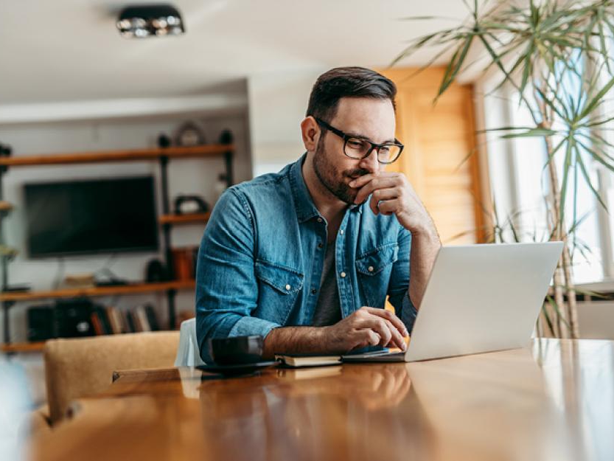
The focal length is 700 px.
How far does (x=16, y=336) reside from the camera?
6153mm

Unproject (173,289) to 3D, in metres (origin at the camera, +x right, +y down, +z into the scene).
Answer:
(-1.18, 0.52, 6.21)

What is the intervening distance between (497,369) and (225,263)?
2.16 feet

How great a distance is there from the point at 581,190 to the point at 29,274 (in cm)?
471

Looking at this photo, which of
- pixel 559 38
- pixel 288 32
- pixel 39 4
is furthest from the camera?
pixel 288 32

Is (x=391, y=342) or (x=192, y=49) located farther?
(x=192, y=49)

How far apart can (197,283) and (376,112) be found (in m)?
0.53

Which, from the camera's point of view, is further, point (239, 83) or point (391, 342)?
point (239, 83)

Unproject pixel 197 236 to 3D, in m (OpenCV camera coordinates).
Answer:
(-0.99, 0.05, 6.33)

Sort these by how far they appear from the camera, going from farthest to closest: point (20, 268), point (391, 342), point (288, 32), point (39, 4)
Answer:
point (20, 268), point (288, 32), point (39, 4), point (391, 342)

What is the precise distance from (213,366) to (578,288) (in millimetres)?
2459

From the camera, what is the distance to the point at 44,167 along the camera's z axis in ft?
20.6

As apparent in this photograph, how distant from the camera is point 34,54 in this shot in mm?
4550

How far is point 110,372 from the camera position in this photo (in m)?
2.10

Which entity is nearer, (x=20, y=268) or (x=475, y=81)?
(x=475, y=81)

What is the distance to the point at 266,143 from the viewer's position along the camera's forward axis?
5.26 m

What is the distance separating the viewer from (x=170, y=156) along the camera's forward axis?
6.19 m

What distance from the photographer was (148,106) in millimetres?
5836

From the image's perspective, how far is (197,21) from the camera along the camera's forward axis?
4.18 m

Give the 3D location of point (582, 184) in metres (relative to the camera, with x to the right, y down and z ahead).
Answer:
(1.42, -0.24, 3.65)

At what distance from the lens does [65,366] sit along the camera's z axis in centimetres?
209

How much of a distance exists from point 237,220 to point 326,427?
0.95m

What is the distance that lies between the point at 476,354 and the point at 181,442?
728mm
